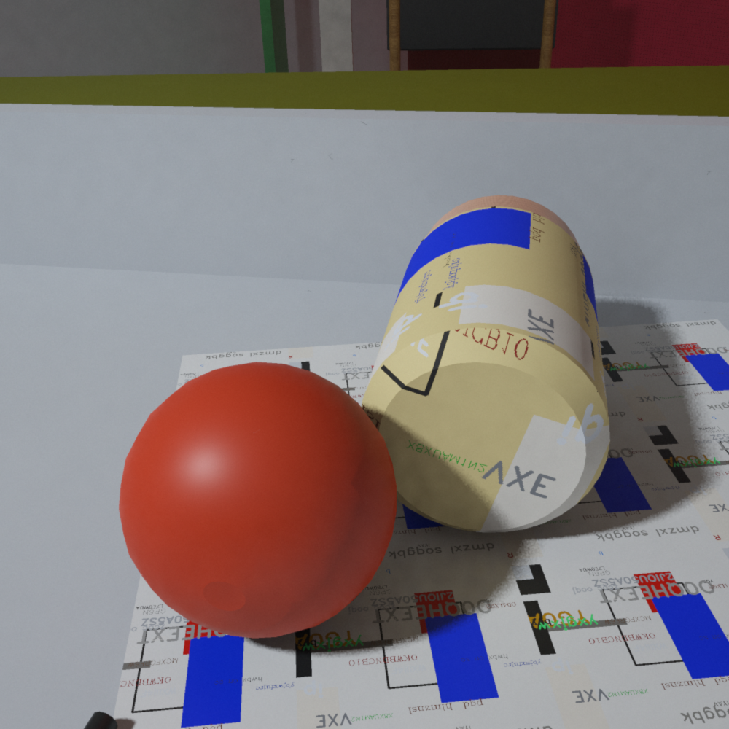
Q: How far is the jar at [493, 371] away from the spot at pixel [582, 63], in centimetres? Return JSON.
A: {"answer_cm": 351.7}
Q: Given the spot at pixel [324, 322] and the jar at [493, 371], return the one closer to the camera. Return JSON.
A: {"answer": "jar at [493, 371]"}
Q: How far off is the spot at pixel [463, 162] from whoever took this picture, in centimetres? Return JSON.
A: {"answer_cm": 33.9}
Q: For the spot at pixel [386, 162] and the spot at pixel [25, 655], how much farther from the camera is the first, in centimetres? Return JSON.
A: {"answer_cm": 14.3}
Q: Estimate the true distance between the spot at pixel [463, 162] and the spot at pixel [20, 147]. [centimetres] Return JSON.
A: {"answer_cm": 19.4}
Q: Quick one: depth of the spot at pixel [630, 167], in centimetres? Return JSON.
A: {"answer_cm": 32.8}
